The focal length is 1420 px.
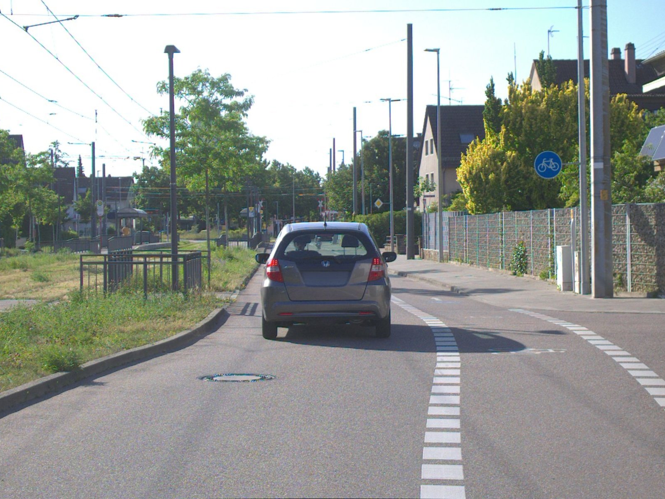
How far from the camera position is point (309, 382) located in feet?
44.3

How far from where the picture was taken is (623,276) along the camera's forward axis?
29.0 metres

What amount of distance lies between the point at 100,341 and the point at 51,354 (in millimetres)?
1833

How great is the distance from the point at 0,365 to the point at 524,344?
6.56m

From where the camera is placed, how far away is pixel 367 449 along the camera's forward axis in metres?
9.77

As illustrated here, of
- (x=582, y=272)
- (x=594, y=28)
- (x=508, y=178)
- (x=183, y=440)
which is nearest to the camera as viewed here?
(x=183, y=440)

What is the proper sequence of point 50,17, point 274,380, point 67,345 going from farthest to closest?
point 50,17
point 67,345
point 274,380

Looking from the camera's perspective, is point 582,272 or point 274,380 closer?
point 274,380

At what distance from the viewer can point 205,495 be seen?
8.06 m

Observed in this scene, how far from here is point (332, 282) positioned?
17.1 metres

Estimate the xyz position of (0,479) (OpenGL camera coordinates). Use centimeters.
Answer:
(-197, -135, -842)

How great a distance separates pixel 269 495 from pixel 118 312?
1261 centimetres

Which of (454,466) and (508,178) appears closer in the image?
(454,466)

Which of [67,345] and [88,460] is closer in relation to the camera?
[88,460]

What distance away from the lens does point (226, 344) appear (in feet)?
58.5

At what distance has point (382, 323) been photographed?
57.0 ft

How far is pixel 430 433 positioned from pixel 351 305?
22.4 ft

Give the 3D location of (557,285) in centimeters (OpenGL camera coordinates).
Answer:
(548, -88, -3478)

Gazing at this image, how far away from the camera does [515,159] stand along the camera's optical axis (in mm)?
55370

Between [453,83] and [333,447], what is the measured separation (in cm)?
4920

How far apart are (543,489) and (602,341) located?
9753 millimetres

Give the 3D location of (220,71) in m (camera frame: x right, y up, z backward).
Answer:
(-3.30, 5.21, -42.00)

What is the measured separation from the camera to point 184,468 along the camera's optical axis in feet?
29.2
